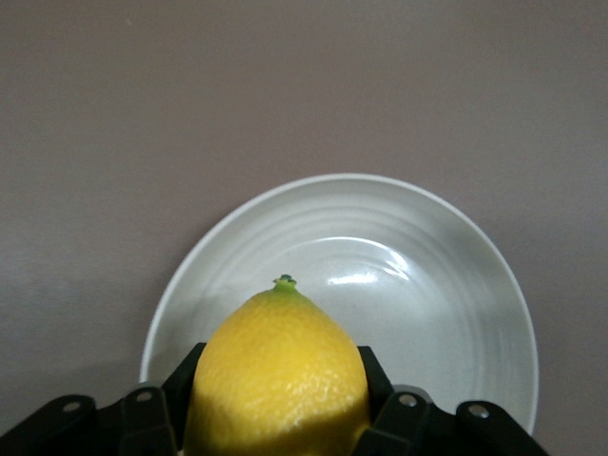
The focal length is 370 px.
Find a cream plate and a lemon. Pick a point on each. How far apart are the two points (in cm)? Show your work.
Cream plate: pixel (393, 261), depth ≈ 20.1 cm
Lemon: pixel (279, 387), depth ≈ 10.4 cm
Offset in the image plane ≈ 6.2 cm
Depth offset = 20.1 - 10.4 = 9.7 cm
Straight-line distance = √(offset in the image plane² + depth offset²) = √(6.2² + 9.7²) = 11.5 cm
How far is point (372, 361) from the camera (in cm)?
14.1
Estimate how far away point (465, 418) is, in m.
0.103
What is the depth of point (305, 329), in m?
0.119
